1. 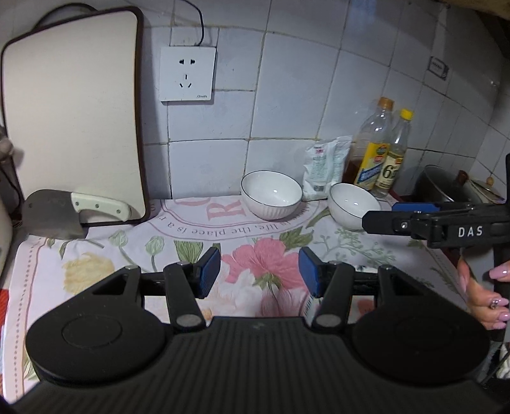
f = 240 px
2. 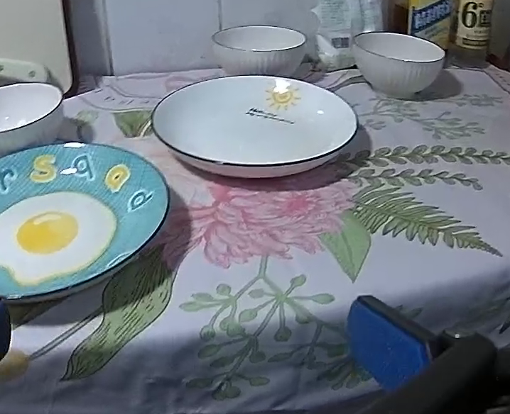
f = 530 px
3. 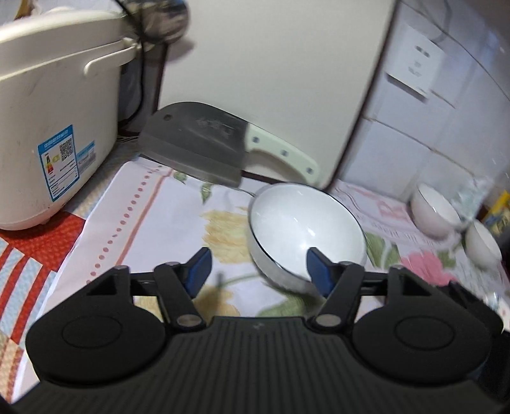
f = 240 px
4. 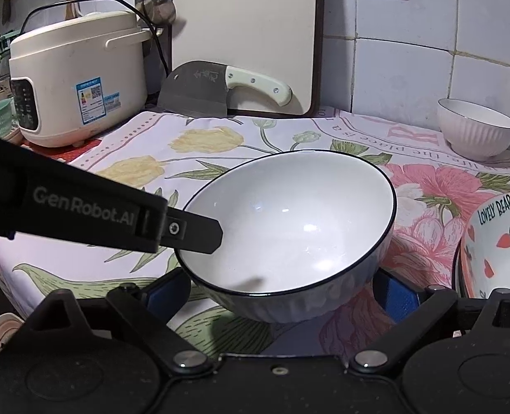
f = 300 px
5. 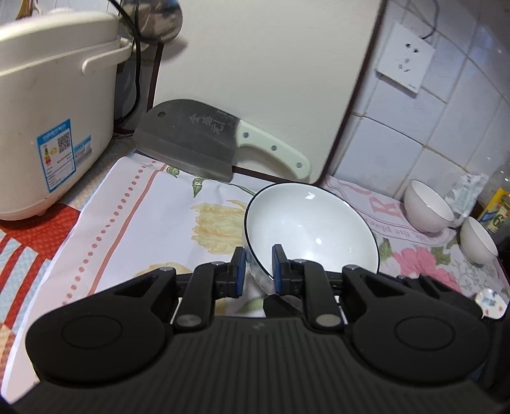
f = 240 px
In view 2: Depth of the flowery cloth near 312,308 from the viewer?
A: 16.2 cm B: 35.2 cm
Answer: B
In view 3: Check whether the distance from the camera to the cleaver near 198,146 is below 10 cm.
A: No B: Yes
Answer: A
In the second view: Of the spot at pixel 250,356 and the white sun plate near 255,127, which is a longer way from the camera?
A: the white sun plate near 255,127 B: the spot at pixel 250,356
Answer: A
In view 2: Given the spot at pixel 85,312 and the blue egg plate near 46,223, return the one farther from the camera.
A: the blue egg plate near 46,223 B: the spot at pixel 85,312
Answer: A
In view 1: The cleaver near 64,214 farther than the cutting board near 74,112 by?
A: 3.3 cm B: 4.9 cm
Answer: B
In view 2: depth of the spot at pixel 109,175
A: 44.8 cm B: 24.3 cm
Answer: A
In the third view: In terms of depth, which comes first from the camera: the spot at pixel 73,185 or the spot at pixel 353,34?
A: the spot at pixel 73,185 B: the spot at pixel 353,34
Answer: A
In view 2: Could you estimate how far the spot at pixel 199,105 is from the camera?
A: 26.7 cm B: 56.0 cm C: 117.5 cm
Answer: B
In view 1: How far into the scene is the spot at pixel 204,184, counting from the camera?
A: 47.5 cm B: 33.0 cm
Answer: A
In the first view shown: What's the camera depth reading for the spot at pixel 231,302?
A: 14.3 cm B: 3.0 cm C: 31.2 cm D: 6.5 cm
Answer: C
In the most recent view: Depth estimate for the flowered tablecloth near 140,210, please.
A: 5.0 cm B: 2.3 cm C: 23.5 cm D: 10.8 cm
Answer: C
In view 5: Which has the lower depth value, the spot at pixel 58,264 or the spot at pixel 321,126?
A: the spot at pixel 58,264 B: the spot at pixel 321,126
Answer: A
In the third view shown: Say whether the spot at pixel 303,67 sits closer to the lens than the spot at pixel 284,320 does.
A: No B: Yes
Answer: A
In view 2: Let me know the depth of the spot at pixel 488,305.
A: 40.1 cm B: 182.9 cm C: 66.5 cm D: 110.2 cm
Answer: A
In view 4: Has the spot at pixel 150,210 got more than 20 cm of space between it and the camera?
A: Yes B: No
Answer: B
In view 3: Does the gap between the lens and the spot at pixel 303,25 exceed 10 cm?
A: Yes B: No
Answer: A
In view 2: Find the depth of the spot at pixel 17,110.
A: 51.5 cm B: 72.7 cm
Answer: A
